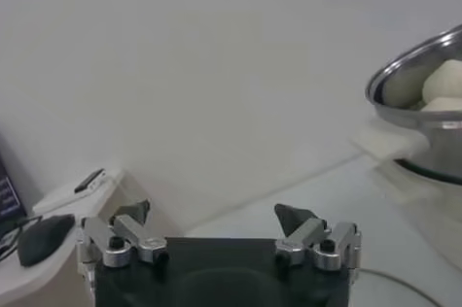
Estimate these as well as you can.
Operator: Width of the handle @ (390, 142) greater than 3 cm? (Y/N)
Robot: Y.
